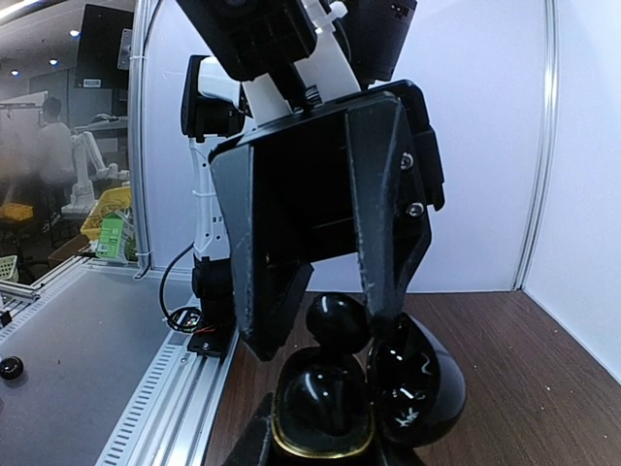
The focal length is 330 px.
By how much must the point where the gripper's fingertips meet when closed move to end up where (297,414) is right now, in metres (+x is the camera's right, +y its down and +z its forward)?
(-0.006, -0.012, -0.024)

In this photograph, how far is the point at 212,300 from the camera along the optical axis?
0.552 metres

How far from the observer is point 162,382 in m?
0.420

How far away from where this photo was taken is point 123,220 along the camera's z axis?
2.540ft

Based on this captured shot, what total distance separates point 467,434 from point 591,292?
1.510 ft

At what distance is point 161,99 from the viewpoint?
657mm

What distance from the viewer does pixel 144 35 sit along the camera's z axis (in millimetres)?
599

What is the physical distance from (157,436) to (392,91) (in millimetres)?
439

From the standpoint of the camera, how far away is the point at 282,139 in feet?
0.404

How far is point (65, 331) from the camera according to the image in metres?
0.485

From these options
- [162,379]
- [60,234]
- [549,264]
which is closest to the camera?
[162,379]

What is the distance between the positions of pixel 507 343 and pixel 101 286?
2.960ft

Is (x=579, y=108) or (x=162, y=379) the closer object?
(x=162, y=379)

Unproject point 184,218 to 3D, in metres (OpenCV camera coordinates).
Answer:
(-0.312, -0.029, 0.746)

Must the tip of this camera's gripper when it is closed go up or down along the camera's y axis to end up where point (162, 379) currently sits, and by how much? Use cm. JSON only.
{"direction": "down", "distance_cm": 16.9}

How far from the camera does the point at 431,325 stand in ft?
2.025

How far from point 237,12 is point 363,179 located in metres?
0.068

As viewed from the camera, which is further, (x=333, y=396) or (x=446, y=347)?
(x=446, y=347)

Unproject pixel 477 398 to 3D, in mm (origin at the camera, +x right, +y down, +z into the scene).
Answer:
(249, 257, 417)

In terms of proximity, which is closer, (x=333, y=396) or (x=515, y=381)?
(x=333, y=396)

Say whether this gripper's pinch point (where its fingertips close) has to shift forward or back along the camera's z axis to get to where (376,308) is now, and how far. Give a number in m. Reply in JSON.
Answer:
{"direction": "back", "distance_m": 0.019}

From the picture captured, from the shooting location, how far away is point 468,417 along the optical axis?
0.383 meters

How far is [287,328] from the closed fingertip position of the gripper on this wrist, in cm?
2.8

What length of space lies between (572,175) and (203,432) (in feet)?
2.925

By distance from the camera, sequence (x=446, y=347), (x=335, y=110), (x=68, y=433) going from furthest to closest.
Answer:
(x=446, y=347), (x=68, y=433), (x=335, y=110)

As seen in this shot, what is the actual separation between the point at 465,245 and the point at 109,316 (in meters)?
0.842

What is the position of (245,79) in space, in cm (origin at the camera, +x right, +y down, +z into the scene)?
(-2.6, -5.6, 11.0)
